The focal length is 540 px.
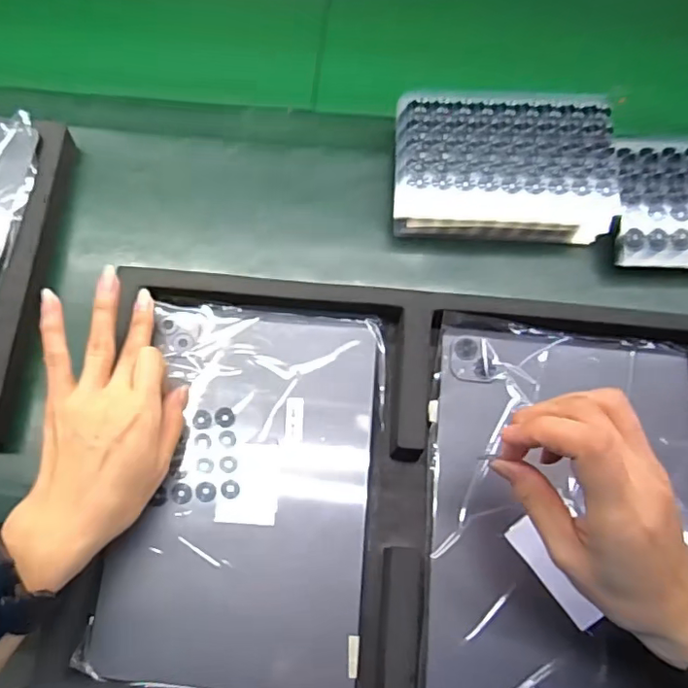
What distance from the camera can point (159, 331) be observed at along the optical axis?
386 mm

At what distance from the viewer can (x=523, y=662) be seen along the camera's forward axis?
0.324 meters

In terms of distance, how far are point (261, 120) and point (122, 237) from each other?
155mm

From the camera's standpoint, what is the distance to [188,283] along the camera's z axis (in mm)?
395

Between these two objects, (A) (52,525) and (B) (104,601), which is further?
(B) (104,601)

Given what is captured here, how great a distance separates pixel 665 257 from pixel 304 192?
27.4cm

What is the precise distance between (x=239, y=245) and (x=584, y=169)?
10.14 inches

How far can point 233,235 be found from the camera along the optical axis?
17.67 inches

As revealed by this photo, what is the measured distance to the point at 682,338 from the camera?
41.8 centimetres

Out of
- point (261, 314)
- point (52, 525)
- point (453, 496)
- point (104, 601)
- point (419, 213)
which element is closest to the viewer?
point (52, 525)

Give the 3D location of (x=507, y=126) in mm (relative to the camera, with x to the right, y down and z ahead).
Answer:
(115, -154, 454)

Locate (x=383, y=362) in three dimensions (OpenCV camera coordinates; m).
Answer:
(0.025, 0.016, 0.396)

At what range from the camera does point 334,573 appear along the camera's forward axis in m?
0.332

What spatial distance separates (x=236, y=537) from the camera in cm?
33.5

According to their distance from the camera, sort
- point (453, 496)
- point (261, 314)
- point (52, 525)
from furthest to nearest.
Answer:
point (261, 314)
point (453, 496)
point (52, 525)

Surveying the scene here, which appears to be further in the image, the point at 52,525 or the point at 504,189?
the point at 504,189

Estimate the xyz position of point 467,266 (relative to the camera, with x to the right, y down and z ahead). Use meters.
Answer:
(0.091, -0.055, 0.452)

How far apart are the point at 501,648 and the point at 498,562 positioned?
52 mm

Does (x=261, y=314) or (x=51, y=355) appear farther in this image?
(x=261, y=314)

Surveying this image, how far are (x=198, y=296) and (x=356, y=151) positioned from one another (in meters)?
0.187

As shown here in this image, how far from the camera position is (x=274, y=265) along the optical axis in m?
0.442

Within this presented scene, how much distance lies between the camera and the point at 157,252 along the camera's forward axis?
0.433 meters

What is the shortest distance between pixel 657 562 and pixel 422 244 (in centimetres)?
27.9
